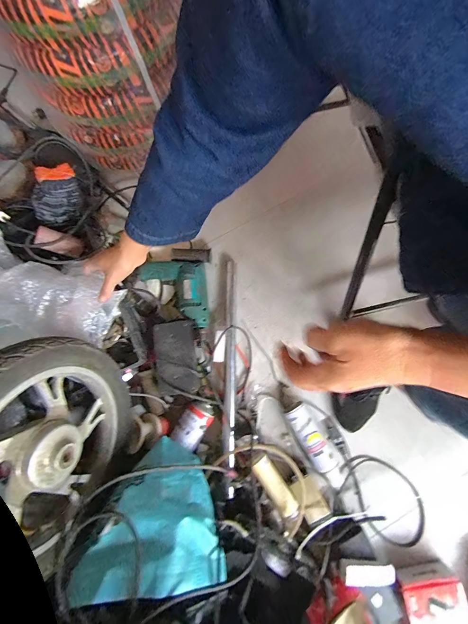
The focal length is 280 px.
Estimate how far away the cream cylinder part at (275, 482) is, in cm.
59.1
